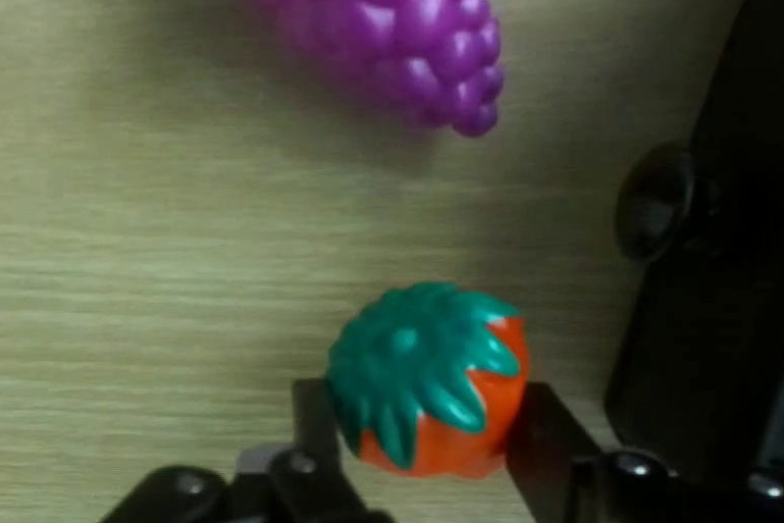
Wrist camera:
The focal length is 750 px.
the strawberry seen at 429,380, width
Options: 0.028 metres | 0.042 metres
0.042 metres
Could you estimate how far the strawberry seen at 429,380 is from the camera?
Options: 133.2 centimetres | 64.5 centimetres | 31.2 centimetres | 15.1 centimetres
15.1 centimetres
